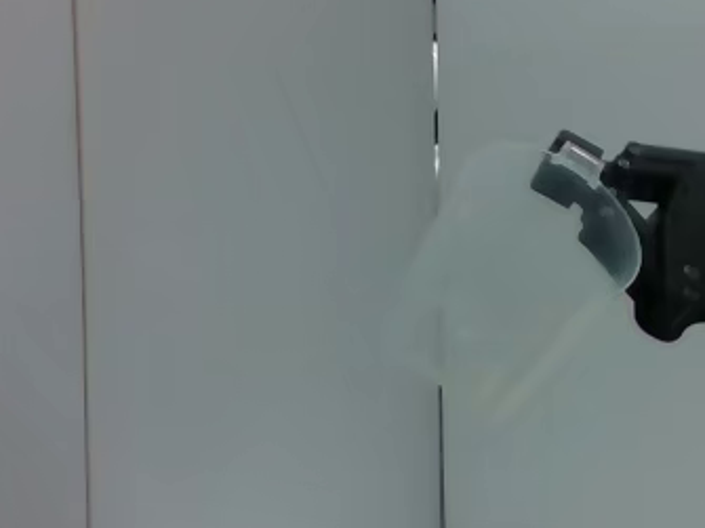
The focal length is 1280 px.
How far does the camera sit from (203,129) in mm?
807

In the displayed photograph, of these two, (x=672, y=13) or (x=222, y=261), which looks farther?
(x=672, y=13)

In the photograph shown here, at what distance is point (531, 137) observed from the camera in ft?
3.337

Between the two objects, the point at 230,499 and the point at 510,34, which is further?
the point at 510,34

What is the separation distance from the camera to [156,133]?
0.770 meters

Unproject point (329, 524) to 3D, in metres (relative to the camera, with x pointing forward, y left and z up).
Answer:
(0.917, 0.017, -0.188)

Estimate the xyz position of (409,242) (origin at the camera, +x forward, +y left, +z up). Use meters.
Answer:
(1.023, -0.045, 0.017)

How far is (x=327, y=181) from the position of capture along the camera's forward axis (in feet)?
3.034

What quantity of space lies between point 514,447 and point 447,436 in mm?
61

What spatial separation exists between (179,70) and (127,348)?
176mm

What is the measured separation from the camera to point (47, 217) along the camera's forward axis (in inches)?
27.27

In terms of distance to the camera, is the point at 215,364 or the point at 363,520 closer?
the point at 215,364

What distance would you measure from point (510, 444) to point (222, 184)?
353mm

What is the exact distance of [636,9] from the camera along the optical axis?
970 millimetres

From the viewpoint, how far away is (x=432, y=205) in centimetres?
105.6

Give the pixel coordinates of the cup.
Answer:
[506, 291]

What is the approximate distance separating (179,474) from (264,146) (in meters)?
0.228

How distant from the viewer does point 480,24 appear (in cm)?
104.2
